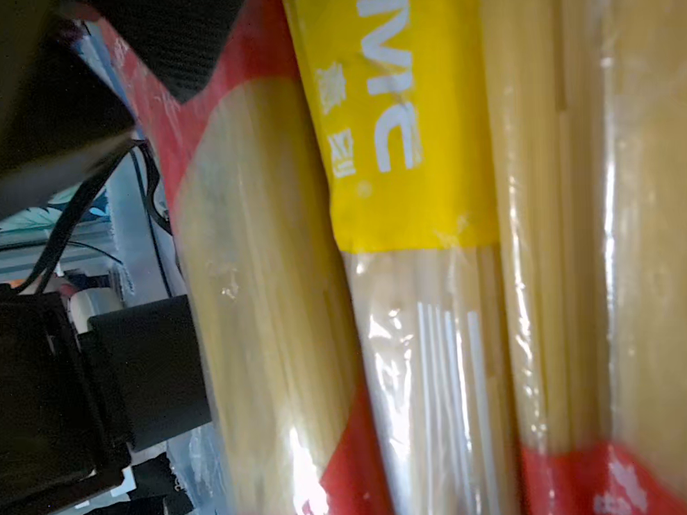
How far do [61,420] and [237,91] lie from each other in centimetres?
17.6

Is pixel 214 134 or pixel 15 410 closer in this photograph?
pixel 214 134

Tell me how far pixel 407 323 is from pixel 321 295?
0.099 ft

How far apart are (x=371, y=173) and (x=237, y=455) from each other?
105 mm

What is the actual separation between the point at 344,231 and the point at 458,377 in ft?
0.13

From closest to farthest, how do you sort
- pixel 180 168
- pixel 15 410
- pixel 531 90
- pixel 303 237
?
pixel 531 90 → pixel 303 237 → pixel 180 168 → pixel 15 410

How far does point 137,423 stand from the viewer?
0.25m

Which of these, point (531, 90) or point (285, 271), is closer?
point (531, 90)

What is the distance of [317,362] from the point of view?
11.7 centimetres

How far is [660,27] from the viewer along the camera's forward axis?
0.182ft

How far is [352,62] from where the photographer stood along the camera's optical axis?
0.10 meters

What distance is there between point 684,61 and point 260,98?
8.9 cm

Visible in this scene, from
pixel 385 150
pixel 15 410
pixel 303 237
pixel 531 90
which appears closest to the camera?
pixel 531 90

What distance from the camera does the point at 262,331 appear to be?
129 millimetres

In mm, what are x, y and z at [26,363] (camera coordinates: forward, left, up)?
(235, 124, -43)

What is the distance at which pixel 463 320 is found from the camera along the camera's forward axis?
83mm

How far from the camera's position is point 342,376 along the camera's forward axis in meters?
0.12

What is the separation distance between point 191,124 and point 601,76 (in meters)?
0.11

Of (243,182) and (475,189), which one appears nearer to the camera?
(475,189)

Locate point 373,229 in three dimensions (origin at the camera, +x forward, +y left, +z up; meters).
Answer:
(0.097, -0.007, 0.005)

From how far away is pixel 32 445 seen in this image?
22.4 cm

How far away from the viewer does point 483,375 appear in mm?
82

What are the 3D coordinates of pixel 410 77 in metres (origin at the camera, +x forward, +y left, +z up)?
(0.086, -0.013, 0.030)
